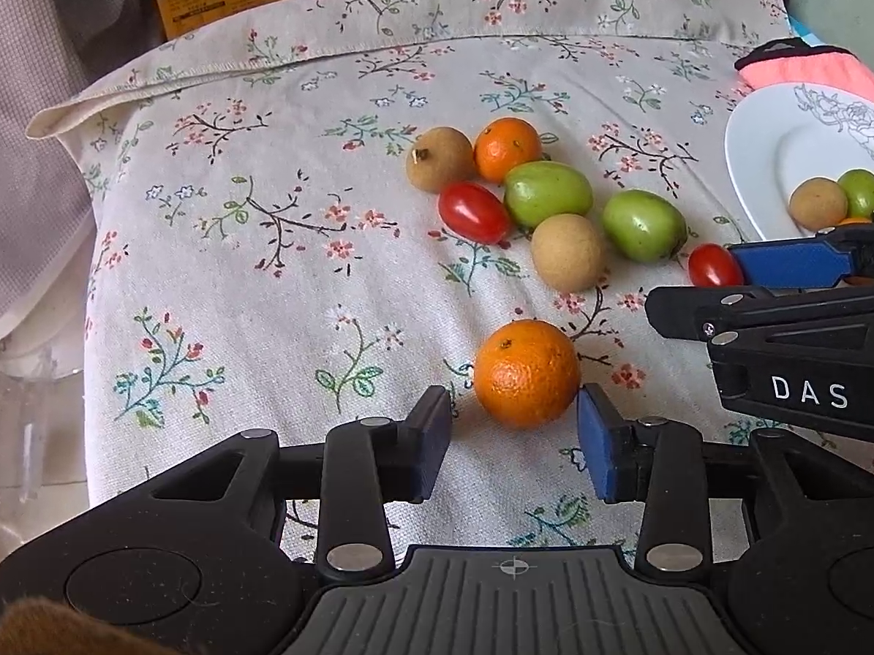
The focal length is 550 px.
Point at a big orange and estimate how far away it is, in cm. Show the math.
Position in the image: (527, 372)
Edges: (527, 319), (527, 428)
Span in the image = 428 − 319 = 109 px
Physical span ≈ 3.3 cm
Depth = focal length × physical span ÷ span in the image = 550 × 3.3 ÷ 109 = 16.7 cm
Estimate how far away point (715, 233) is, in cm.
23.8
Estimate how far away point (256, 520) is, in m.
0.07
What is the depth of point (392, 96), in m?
0.28
